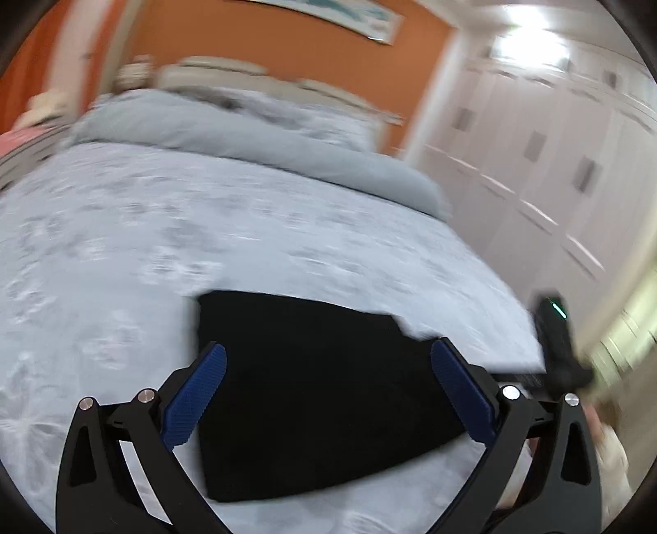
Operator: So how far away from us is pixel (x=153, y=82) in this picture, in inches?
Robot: around 43.6 inches
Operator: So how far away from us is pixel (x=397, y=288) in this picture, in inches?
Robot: around 19.2 inches
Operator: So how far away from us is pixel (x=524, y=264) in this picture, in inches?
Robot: around 47.0 inches
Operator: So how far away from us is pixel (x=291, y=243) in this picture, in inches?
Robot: around 19.1 inches
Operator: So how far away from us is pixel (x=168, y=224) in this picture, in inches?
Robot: around 15.5 inches
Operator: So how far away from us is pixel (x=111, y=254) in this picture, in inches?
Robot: around 11.2 inches
